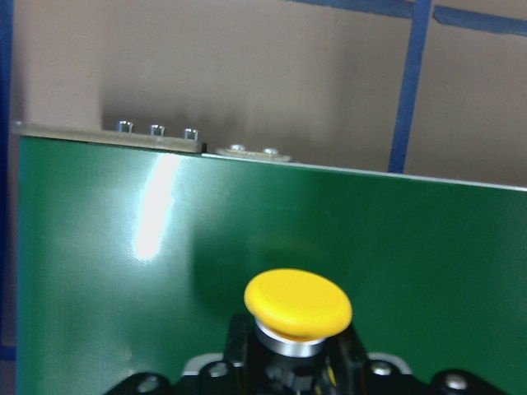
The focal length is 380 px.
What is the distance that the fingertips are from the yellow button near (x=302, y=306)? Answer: approximately 3.2 cm
